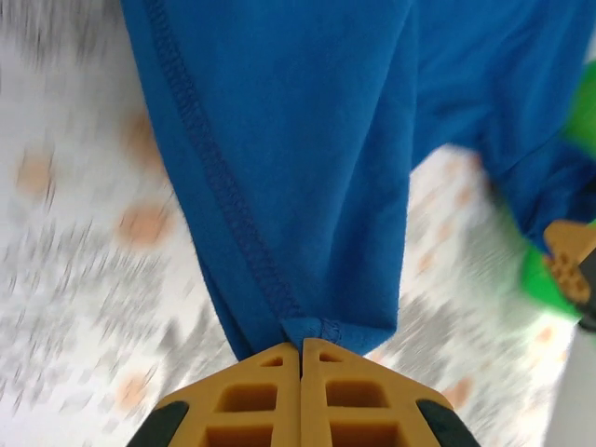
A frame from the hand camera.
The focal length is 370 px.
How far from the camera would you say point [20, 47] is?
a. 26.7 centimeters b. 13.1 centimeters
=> b
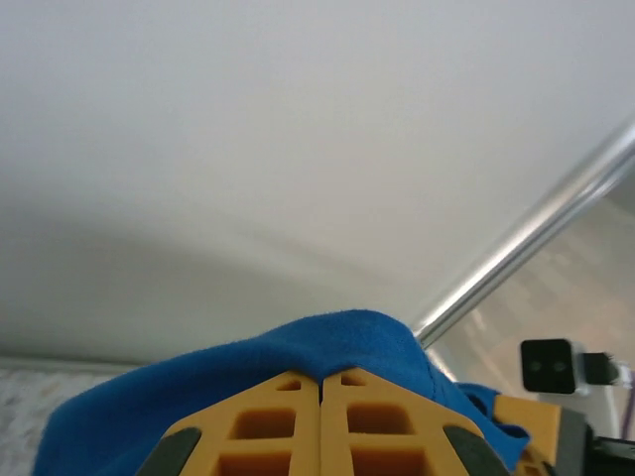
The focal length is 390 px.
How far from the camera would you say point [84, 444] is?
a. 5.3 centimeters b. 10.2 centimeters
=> b
